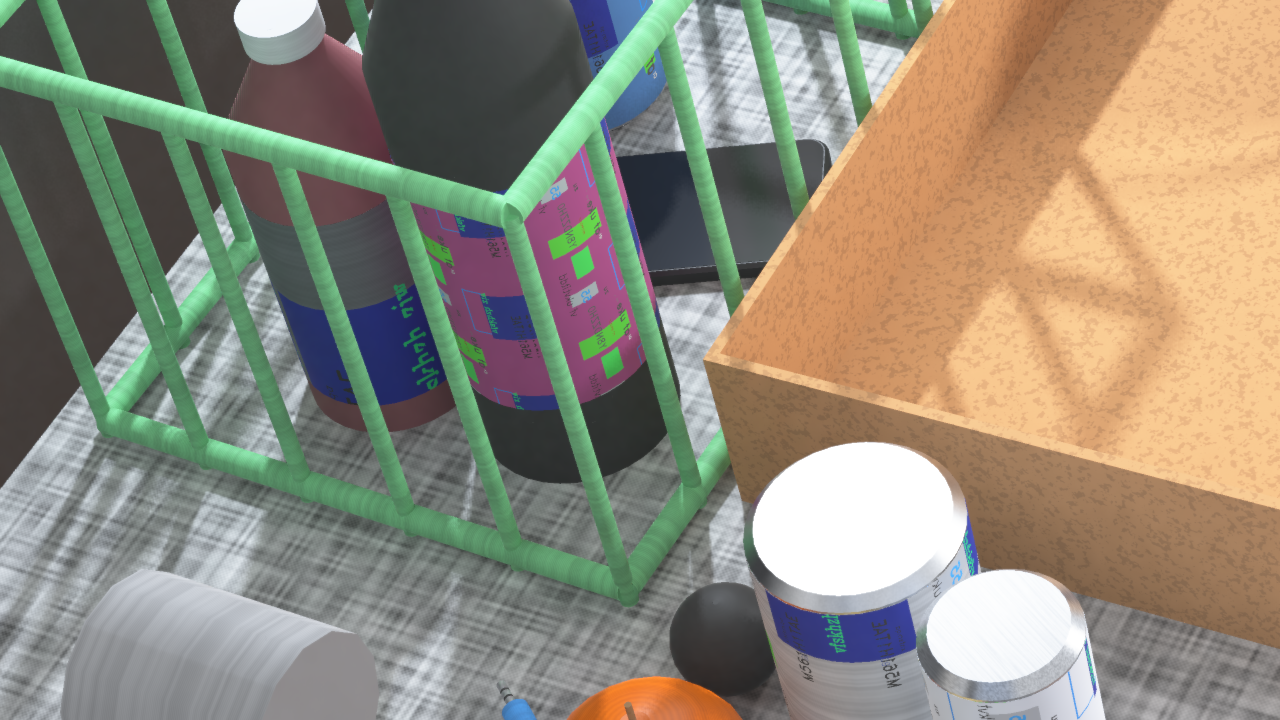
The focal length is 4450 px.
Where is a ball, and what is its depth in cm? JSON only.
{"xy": [721, 640], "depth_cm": 152.2}
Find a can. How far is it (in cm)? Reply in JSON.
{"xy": [855, 575], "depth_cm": 143.0}
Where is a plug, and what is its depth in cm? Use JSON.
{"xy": [514, 705], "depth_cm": 155.4}
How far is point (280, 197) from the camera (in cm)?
158.9
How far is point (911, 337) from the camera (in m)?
1.649
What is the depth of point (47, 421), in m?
1.859
